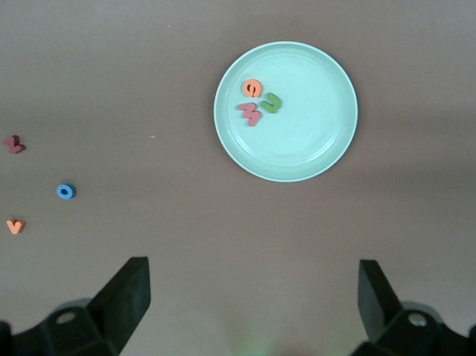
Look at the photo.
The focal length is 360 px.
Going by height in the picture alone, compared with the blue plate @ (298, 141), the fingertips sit lower.
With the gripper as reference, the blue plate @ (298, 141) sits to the right.
